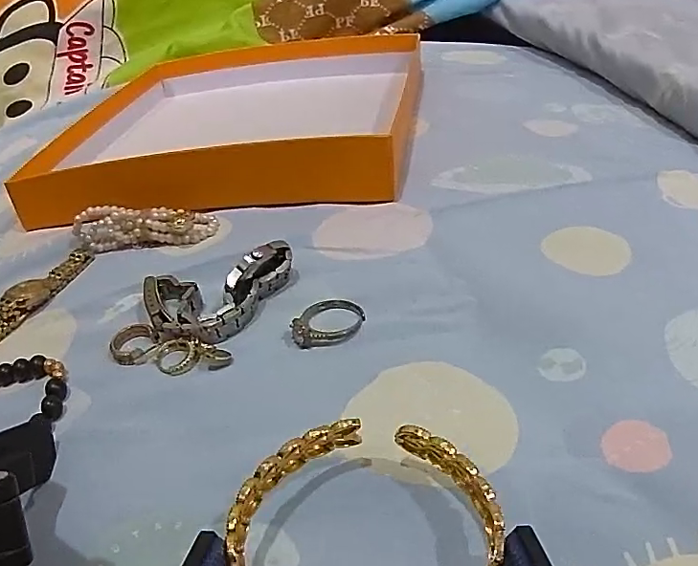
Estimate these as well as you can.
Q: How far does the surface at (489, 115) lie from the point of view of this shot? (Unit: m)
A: Roughly 0.336 m from the viewpoint.
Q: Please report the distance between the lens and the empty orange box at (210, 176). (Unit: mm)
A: 257 mm, roughly.
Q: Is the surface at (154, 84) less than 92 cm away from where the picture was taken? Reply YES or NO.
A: YES
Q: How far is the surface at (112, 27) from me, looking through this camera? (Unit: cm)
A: That's 49.9 cm.
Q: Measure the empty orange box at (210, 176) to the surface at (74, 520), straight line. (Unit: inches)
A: Roughly 6.3 in.
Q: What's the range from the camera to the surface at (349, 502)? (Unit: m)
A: I'd say 0.140 m.
